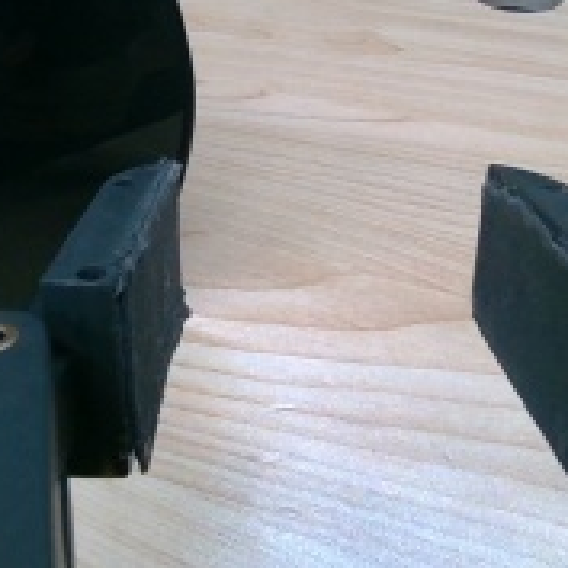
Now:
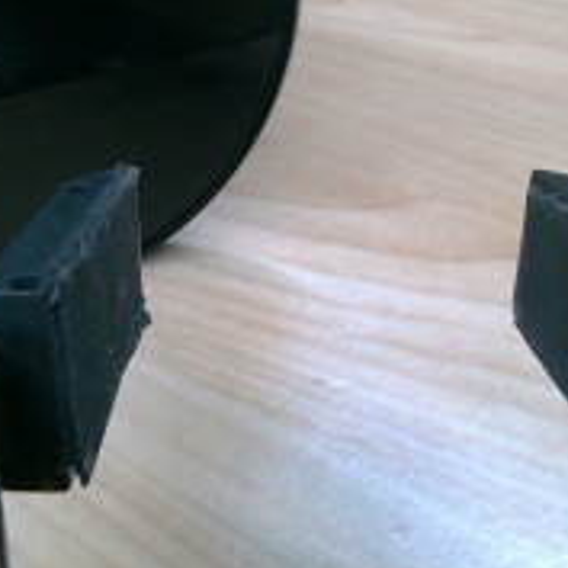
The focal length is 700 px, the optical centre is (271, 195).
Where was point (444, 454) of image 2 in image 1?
[375, 516]
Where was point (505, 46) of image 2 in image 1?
[417, 125]
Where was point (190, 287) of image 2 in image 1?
hidden
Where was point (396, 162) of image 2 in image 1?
[319, 240]
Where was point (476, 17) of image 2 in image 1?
[389, 101]
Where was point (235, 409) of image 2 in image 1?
[171, 492]
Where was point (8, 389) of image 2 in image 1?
on the gripper
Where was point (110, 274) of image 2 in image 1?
on the gripper
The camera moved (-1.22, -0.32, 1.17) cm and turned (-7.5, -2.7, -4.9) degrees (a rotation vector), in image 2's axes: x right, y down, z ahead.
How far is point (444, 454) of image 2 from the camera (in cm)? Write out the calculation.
In image 1: (375, 516)
Lens distortion: small
Without the rotation = (375, 516) rotated by (7.5, 2.7, 4.9) degrees = (380, 421)
Disparity in x = 380 - 444 = -64 px
Pixels from centre = 380 - 271 = 109 px
Depth = (focal length × move right - pixels from centre × move ahead) / disparity = (700 × (-1.22) - 109 × 1.17) / (-64) = (-854 - 127.53) / (-64) = -981.53 / (-64) = 15.3 cm
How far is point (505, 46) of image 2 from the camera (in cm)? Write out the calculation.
In image 1: (417, 125)
Lens distortion: small
Without the rotation = (417, 125) rotated by (7.5, 2.7, 4.9) degrees = (465, 44)
Disparity in x = 465 - 505 = -40 px
Pixels from centre = 465 - 271 = 194 px
Depth = (focal length × move right - pixels from centre × move ahead) / disparity = (700 × (-1.22) - 194 × 1.17) / (-40) = (-854 - 226.98) / (-40) = -1080.98 / (-40) = 27.0 cm
